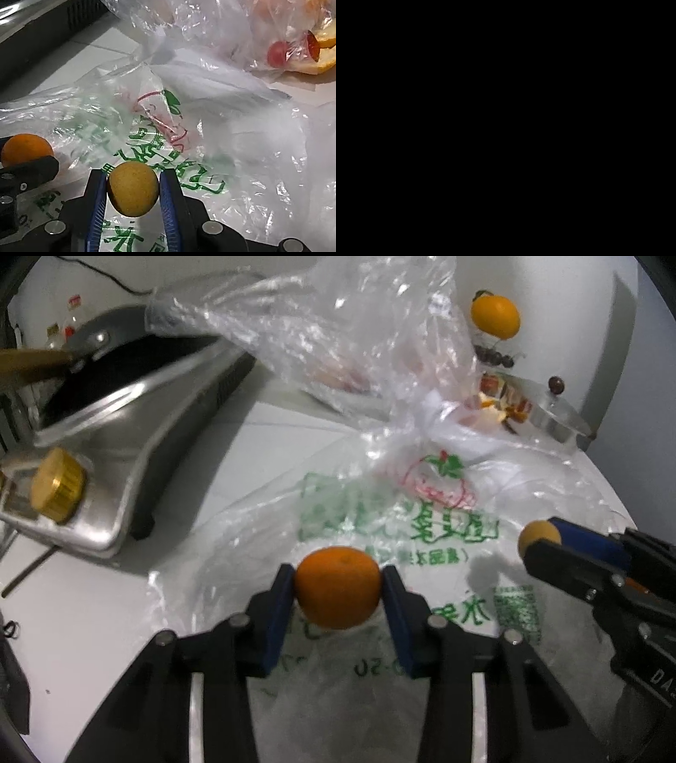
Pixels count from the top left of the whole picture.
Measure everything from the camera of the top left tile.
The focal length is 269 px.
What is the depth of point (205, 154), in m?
0.173
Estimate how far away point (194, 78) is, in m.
0.185
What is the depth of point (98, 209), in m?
0.098
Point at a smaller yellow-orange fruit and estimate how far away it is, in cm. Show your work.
Position in the image: (133, 188)
Opposite edges: (133, 160), (133, 218)
Span in pixels = 218 - 160 = 58 px
Real span: about 2.7 cm
Depth = focal length * real span / span in pixels = 269 * 2.7 / 58 = 12.5 cm
